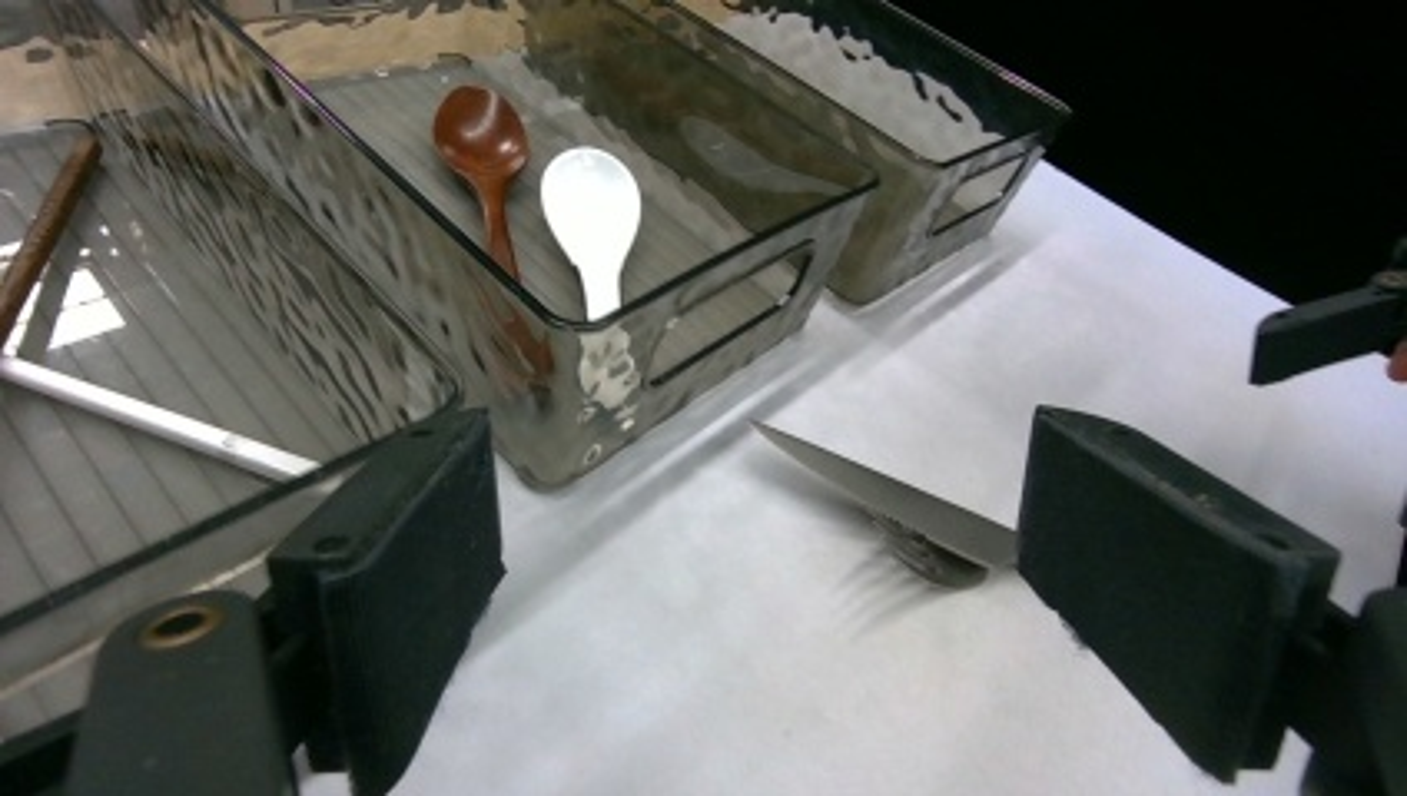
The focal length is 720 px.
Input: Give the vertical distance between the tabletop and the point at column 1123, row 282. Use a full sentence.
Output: Relative to the tabletop, the height of the point at column 1123, row 282 is 0 mm.
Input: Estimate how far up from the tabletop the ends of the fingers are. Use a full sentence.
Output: The tool tip's height over the tabletop is 114 mm.
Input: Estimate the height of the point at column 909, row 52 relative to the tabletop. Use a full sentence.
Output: Relative to the tabletop, the height of the point at column 909, row 52 is 59 mm.
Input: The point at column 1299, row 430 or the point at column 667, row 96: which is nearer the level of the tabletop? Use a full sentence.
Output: Of the point at column 1299, row 430 and the point at column 667, row 96, the point at column 1299, row 430 is lower.
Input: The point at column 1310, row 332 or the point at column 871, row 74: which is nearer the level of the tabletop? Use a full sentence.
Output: Of the point at column 1310, row 332 and the point at column 871, row 74, the point at column 871, row 74 is lower.
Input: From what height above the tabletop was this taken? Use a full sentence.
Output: The camera is 199 mm above the tabletop.
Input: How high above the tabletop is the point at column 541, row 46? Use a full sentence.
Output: The point at column 541, row 46 is 25 mm above the tabletop.
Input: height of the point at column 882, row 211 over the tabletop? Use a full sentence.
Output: Measured up from the tabletop, the point at column 882, row 211 is at 52 mm.
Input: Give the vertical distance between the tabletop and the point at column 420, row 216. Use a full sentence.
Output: Relative to the tabletop, the height of the point at column 420, row 216 is 72 mm.
